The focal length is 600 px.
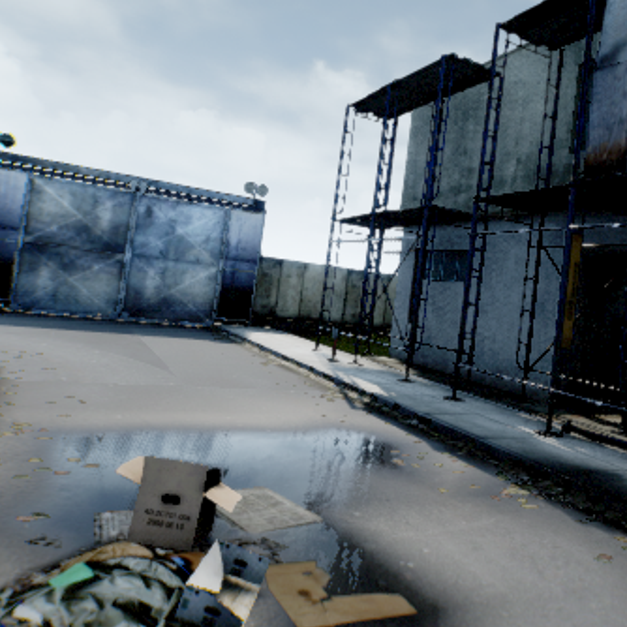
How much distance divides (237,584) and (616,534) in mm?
4420

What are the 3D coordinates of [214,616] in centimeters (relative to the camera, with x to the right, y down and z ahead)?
(-61, 196, 423)

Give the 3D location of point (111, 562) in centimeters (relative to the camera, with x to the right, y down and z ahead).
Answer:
(-155, 194, 518)

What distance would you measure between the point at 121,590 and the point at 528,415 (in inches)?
391

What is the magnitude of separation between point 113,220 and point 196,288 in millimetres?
4605

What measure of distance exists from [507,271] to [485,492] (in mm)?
10069

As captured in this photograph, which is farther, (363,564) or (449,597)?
(363,564)

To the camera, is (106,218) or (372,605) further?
(106,218)

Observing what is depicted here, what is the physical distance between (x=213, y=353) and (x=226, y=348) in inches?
75.3

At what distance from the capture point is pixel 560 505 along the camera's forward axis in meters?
7.50

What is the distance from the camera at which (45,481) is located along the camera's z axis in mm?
6872

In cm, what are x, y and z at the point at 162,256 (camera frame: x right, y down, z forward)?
(-665, -270, 2803)

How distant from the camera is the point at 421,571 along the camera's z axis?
5.40 meters

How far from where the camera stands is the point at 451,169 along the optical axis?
19459 millimetres

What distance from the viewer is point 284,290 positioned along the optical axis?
3044 centimetres

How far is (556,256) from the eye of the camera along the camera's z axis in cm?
1484

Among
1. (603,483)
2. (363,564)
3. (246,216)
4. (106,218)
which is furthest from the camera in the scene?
(246,216)

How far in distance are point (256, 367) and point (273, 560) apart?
1188 centimetres

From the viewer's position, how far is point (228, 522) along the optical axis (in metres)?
6.15

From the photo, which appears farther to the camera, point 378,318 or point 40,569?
point 378,318

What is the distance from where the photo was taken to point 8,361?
1398 centimetres

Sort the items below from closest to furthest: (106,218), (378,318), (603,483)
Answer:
(603,483), (106,218), (378,318)

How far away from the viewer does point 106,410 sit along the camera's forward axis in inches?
407
